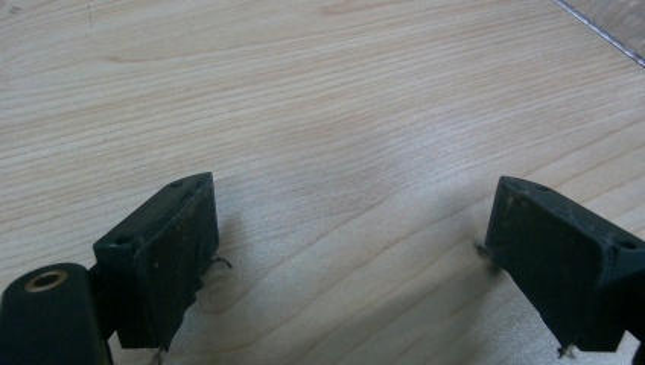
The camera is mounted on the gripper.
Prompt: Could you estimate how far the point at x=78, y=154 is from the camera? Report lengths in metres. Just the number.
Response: 0.117

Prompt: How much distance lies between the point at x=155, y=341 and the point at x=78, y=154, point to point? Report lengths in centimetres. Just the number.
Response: 8.7

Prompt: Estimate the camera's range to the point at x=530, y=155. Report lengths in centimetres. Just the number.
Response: 12.0

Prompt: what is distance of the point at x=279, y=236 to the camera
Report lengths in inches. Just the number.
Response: 4.2

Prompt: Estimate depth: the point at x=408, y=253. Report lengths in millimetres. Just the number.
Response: 104

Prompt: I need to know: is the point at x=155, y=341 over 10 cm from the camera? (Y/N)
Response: N.

